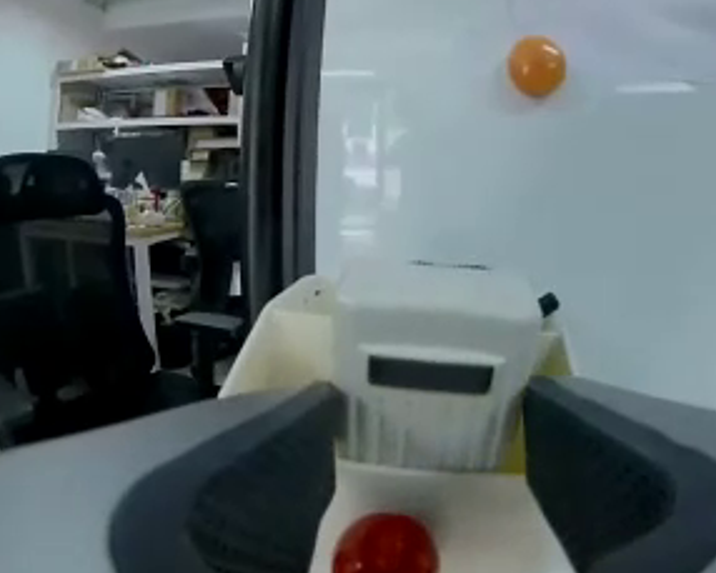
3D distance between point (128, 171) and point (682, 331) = 149 in
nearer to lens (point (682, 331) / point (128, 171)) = Point (682, 331)
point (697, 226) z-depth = 6 in
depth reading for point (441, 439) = 4 in
